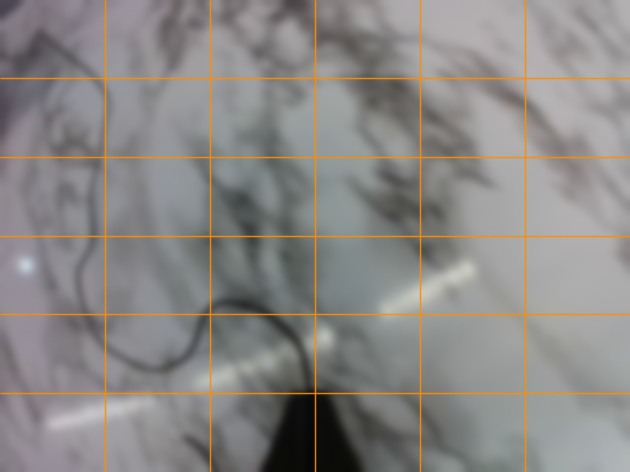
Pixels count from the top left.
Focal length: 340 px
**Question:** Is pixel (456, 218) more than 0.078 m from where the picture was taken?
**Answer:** yes

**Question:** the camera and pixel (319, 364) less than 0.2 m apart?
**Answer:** yes

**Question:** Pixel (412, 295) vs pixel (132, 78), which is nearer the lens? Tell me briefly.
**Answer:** Pixel (412, 295) is in front.

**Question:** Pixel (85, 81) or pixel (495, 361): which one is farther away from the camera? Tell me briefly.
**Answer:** Pixel (85, 81), by depth.

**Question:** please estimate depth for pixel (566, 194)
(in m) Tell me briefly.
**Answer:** It's roughly 0.136 m from the lens.

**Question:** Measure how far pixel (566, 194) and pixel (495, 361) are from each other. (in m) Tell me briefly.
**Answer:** About 0.091 m apart.

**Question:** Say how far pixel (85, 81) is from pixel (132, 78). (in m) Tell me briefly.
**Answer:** About 0.052 m apart.

